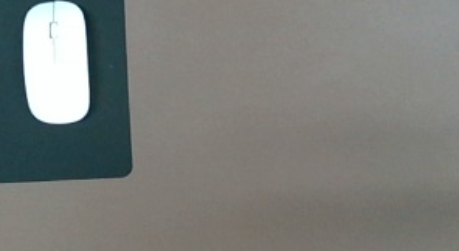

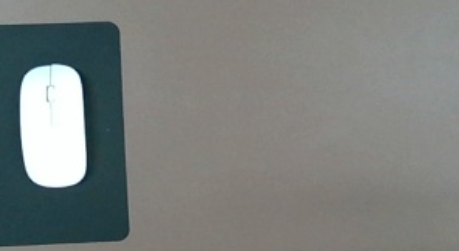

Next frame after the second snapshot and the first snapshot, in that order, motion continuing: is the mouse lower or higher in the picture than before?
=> higher
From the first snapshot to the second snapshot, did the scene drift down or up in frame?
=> down
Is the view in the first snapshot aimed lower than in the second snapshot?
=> yes
